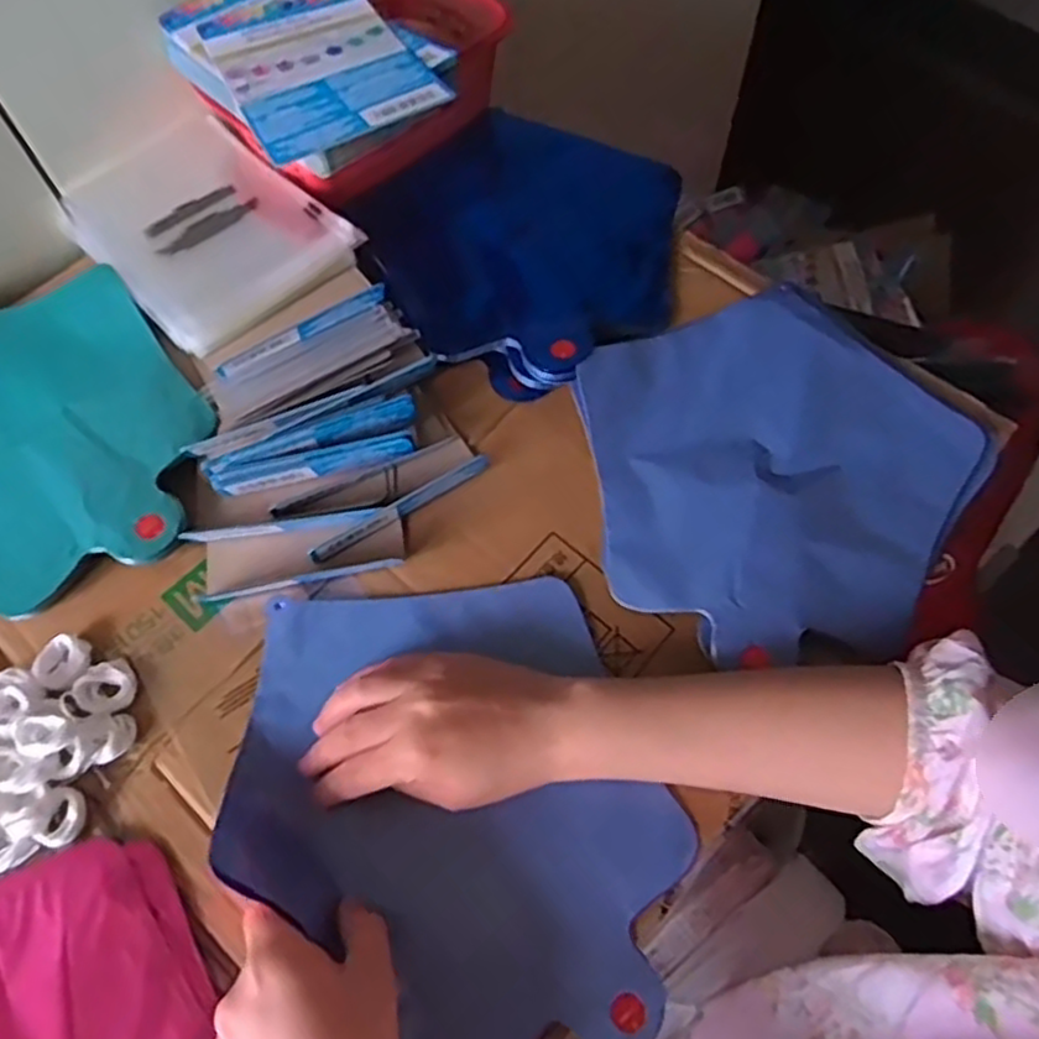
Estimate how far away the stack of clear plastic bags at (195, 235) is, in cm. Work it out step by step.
Opposite edges: (64, 199), (363, 239)
True size ≈ 20.6 cm
Size in the image = √((363 - 64)² + (239 - 199)²) = 302 px
Focal length ≈ 810 px
Depth = focal length × true size / size in the image = 810 × 20.6 / 302 = 55.3 cm
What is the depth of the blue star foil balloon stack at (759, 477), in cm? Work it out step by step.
Opposite edges: (590, 450), (996, 450)
True size ≈ 23.9 cm
Size in the image = 996 - 590 = 406 px
Depth = focal length × true size / size in the image = 810 × 23.9 / 406 = 47.7 cm
